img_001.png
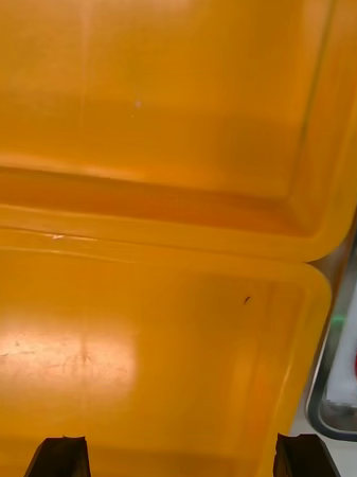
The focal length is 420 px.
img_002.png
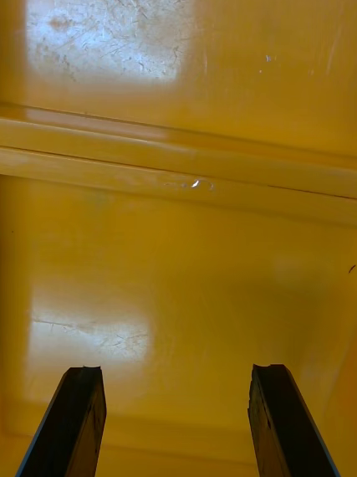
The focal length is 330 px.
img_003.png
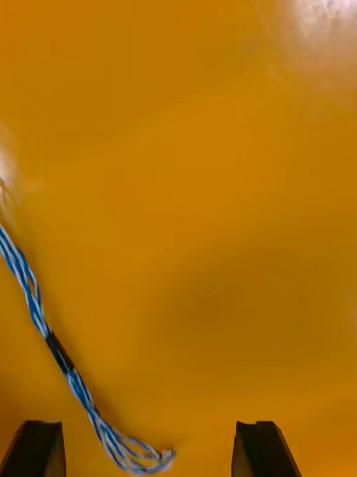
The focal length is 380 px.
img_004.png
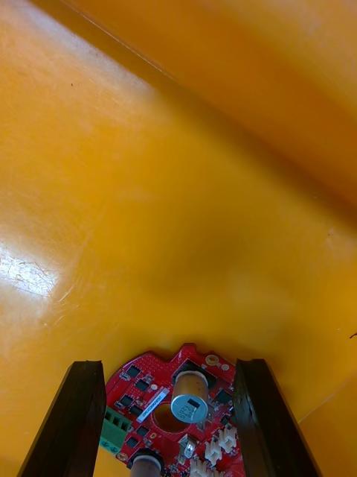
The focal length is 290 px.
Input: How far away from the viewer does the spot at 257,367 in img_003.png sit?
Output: Approximately 6.7 inches
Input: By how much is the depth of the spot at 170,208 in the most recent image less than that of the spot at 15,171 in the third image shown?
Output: 1.0 inches
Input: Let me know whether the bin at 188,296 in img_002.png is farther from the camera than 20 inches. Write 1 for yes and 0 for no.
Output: 0
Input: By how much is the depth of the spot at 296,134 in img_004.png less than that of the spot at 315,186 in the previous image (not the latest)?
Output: 1.9 inches
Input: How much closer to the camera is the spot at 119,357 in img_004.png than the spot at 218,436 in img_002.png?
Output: 7.0 inches
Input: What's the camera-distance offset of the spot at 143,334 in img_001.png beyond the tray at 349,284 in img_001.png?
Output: Approximately 2.0 inches
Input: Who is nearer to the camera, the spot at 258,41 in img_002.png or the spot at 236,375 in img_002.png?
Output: The spot at 258,41 in img_002.png
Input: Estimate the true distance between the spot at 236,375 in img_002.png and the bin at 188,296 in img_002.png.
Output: Approximately 3.5 inches
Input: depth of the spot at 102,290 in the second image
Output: Approximately 10.7 inches
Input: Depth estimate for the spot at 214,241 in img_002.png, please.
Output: Approximately 10.0 inches
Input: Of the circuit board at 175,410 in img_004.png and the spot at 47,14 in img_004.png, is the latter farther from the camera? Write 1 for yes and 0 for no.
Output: 0
